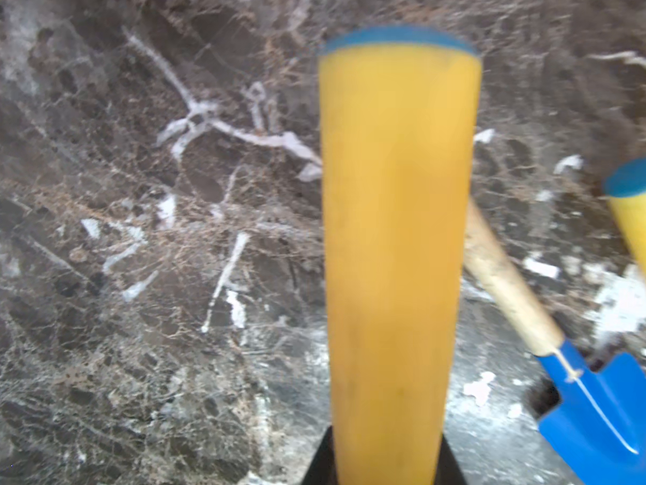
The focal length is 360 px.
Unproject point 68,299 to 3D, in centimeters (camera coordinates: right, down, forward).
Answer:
(-12.7, 2.7, 21.0)

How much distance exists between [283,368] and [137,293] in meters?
0.082

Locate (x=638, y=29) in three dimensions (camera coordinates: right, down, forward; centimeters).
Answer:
(14.8, -9.4, 14.5)

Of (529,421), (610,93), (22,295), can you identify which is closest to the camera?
(610,93)

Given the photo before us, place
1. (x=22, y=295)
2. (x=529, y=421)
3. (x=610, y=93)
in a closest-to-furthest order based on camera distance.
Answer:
(x=610, y=93)
(x=529, y=421)
(x=22, y=295)

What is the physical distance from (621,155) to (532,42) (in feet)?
0.224

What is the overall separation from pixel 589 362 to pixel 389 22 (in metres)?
0.194

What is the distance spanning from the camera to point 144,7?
0.590ft

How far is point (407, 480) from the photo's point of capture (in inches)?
2.39

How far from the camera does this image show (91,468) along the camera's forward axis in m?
0.225

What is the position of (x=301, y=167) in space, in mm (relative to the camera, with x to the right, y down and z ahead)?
(-9, -34, 180)

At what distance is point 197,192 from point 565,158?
18.3 centimetres

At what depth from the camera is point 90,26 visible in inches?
7.29

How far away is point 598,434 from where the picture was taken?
0.171 m

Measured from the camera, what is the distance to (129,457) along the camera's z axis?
0.221 metres

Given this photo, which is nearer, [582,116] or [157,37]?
[582,116]

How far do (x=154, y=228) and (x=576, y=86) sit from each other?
21.6cm

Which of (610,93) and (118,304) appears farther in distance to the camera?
(118,304)

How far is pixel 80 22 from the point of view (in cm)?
18.6

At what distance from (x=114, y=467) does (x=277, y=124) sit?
0.197 meters

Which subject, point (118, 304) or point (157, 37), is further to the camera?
point (118, 304)

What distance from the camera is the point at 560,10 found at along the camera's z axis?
150 mm

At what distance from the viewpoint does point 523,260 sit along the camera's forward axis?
0.171 m
